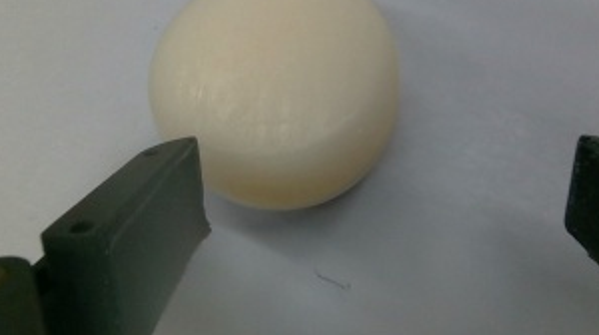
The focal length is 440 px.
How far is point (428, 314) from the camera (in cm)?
11.7
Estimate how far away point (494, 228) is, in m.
0.124
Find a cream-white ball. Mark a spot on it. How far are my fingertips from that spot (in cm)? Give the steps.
Where the fingertips would meet: at (381, 154), depth ≈ 11.2 cm
Cream-white ball: at (274, 64), depth ≈ 10.8 cm
Ahead = object depth − fingertip depth = 10.8 − 11.2 = -0.4 cm
Right of the fingertips ≈ -2.7 cm
Down from the fingertips ≈ -2.3 cm
Straight-line distance = √(ahead² + right² + down²) = √((-0.4)² + (-2.7)² + (-2.3)²) = 3.6 cm
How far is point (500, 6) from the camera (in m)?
0.153
